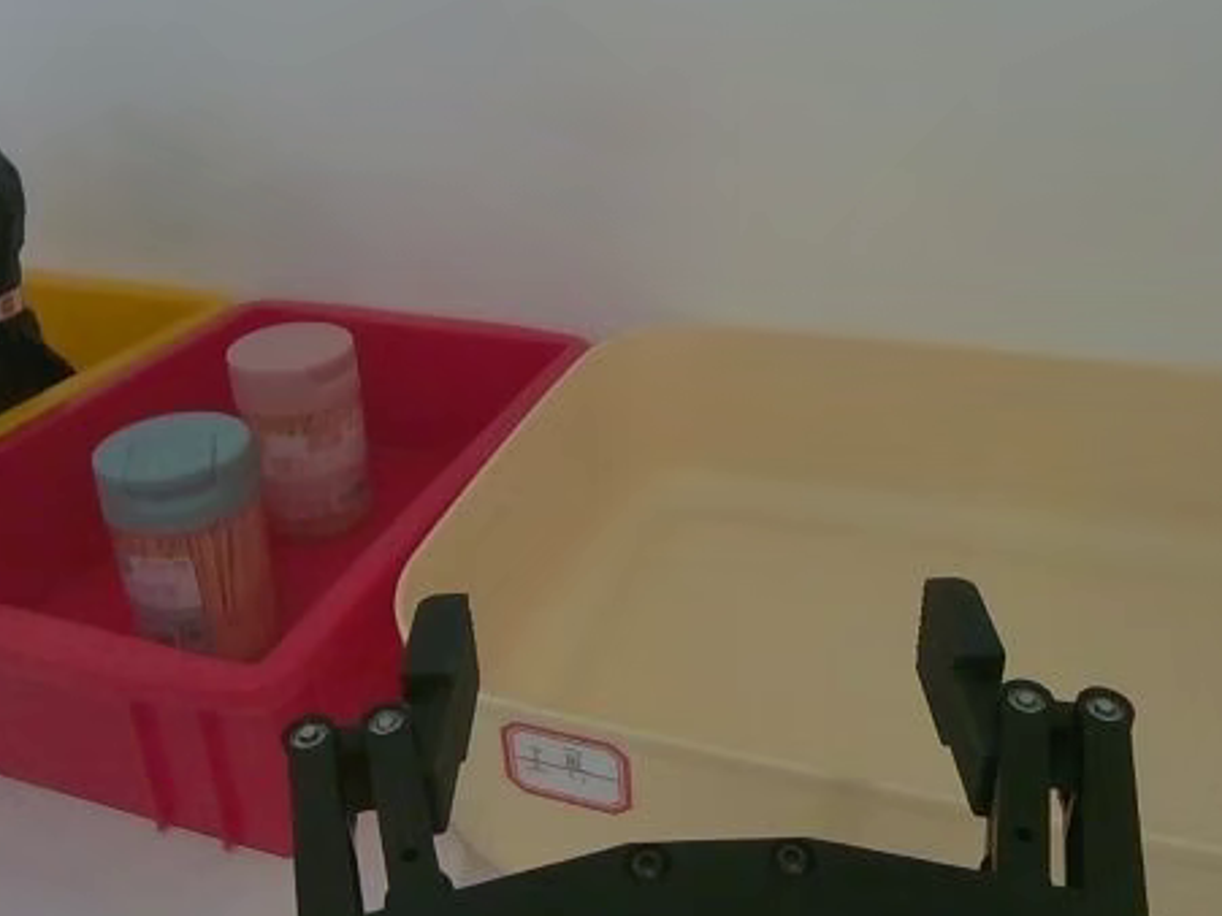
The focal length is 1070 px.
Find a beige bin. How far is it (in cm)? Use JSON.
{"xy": [694, 548], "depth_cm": 44.3}
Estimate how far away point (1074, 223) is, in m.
0.408
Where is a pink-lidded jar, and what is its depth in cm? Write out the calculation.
Position in the image: (291, 372)
Edge pixels: (287, 323), (317, 535)
Size in pixels = √((317 - 287)² + (535 - 323)²) = 214 px
Actual size ≈ 8.8 cm
Depth = focal length × actual size / size in pixels = 1070 × 8.8 / 214 = 44.0 cm
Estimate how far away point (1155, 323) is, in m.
0.416
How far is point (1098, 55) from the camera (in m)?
0.378
